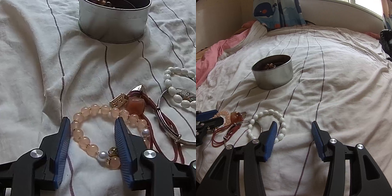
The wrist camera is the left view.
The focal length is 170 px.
Query: What depth does the camera see pixel (192,55) at in cm? Answer in JSON.
Result: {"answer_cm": 20.9}
Query: What depth does the camera see the round silver tin at (113,18) at in cm? Answer in JSON.
Result: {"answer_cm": 17.4}
Query: What depth does the camera see pixel (135,106) at in cm? Answer in JSON.
Result: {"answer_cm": 14.4}
Query: What depth does the camera see pixel (64,156) at in cm? Answer in JSON.
Result: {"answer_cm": 9.3}
Query: What depth does the camera see pixel (70,90) at in cm? Answer in JSON.
Result: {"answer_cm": 14.4}
Query: What depth does the camera see pixel (165,16) at in cm? Answer in JSON.
Result: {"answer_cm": 24.6}
